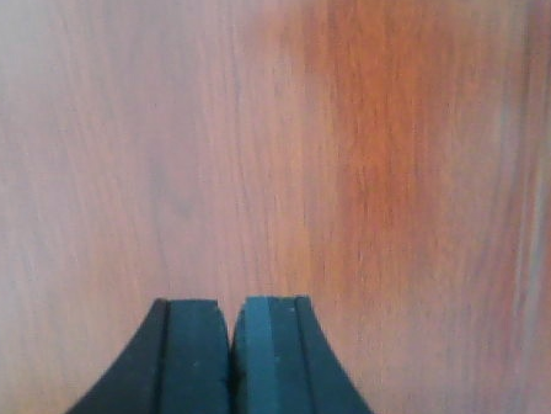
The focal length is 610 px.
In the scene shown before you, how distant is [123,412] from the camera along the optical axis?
0.245 ft

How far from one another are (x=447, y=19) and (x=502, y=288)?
0.467ft

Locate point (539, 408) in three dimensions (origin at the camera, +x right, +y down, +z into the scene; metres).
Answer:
(0.146, 0.112, 0.358)

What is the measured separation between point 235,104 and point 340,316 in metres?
0.134

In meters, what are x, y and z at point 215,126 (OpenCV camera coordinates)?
(-0.030, -0.041, 0.303)

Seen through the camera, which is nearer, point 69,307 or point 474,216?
point 474,216

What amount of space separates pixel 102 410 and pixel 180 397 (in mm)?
10

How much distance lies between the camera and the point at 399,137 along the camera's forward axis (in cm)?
29.7

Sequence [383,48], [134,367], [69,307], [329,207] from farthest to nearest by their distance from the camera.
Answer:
1. [69,307]
2. [329,207]
3. [383,48]
4. [134,367]

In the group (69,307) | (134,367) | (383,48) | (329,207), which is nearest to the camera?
(134,367)

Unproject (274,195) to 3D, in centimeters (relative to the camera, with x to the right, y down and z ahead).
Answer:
(0.0, -0.6, 31.9)

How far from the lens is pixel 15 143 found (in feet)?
1.059

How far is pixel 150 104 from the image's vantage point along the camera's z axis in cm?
30.1

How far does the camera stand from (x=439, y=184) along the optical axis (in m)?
0.305

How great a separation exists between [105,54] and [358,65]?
0.402 ft

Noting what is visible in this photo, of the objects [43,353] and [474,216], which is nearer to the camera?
[474,216]

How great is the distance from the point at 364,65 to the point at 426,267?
11.3 centimetres

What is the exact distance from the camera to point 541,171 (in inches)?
11.69

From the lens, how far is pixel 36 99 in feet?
1.009

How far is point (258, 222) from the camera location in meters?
0.327

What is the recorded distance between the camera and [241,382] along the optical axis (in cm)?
8.4

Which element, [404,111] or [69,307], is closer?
[404,111]

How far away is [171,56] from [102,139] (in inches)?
2.44
